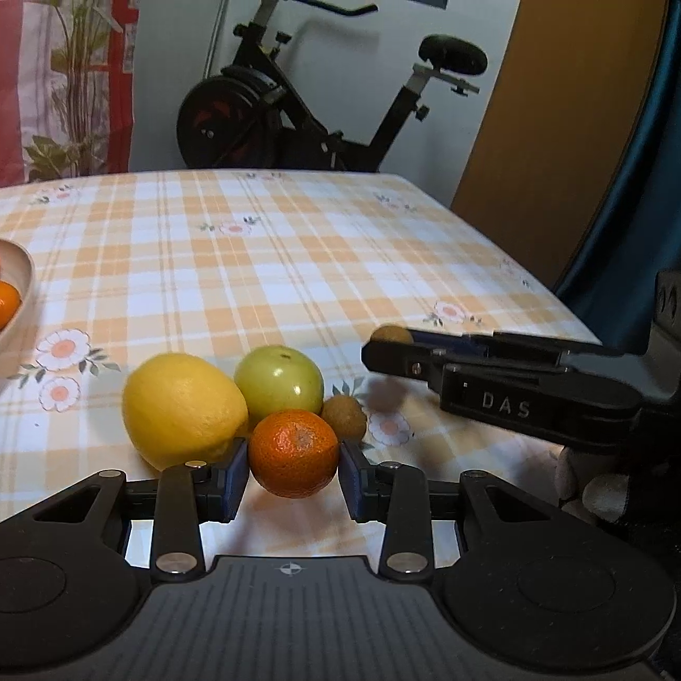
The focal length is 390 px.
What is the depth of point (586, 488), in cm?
14.3
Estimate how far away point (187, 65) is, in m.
1.268
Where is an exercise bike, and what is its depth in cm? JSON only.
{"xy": [245, 117], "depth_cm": 118.4}
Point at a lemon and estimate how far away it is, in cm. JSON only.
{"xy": [184, 410], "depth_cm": 15.5}
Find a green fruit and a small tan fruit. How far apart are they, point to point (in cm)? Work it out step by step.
Green fruit: pixel (274, 376), depth ≈ 19.2 cm
Small tan fruit: pixel (341, 412), depth ≈ 20.1 cm
Difference in the image plane ≈ 3.9 cm
Depth difference = 20.1 - 19.2 = 0.9 cm
Distance = sqrt(difference in the image plane^2 + depth difference^2) = sqrt(3.9^2 + 0.9^2) = 4.0 cm
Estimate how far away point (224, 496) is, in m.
0.099
